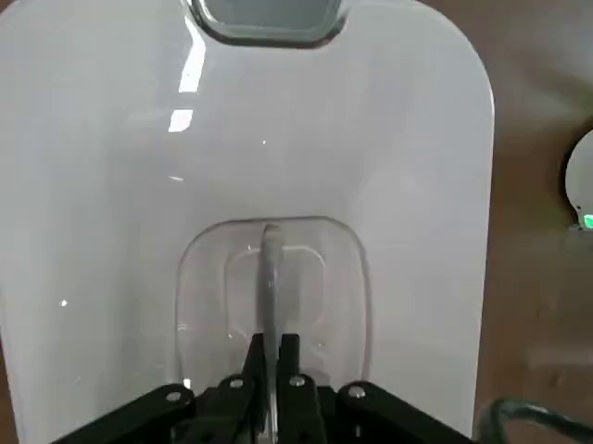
> Please compute the straight-line distance between the surface at (191,382) and the surface at (272,106). Reply in plain English.
The vector from the surface at (191,382) to the surface at (272,106) has a length of 13.0cm.
> Which sits closer to the camera, the surface at (335,97) or the surface at (44,129), in this frame? Reply in plain English.
Between the surface at (335,97) and the surface at (44,129), the lens is nearest to the surface at (44,129).
> What's the distance to the surface at (115,318) from the camera position? Reply in plain English.
The depth of the surface at (115,318) is 14.9cm.
> What's the distance to the surface at (163,275) from the camera position? Reply in plain English.
Measured from the camera, the surface at (163,275) is 15.5cm away.
